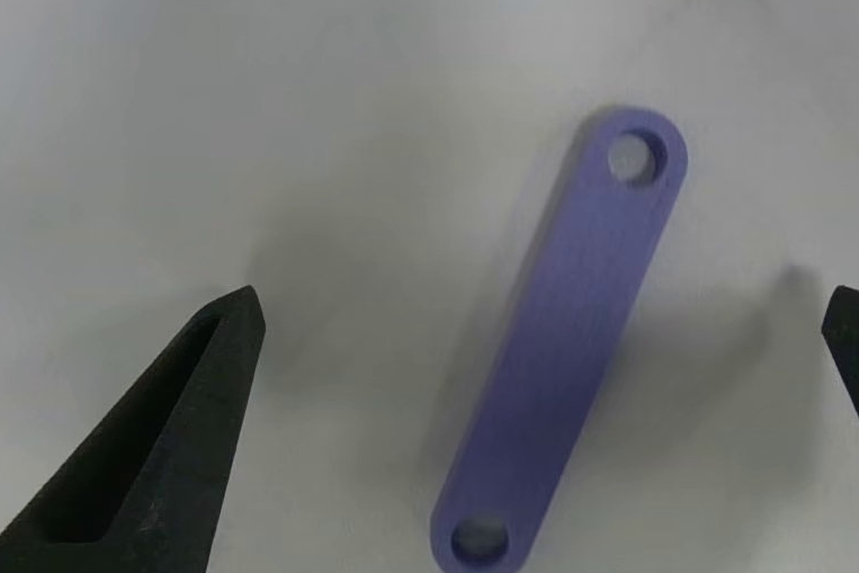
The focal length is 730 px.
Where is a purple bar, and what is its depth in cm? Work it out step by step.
Location: (611, 215)
Edges: (510, 328), (607, 367)
Apparent size = sqrt((607 - 510)^2 + (367 - 328)^2) = 105 px
True size ≈ 1.8 cm
Distance from the camera = focal length * true size / apparent size = 730 * 1.8 / 105 = 12.5 cm
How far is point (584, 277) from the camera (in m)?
0.125
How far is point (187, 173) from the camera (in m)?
0.128
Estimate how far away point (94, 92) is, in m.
0.126
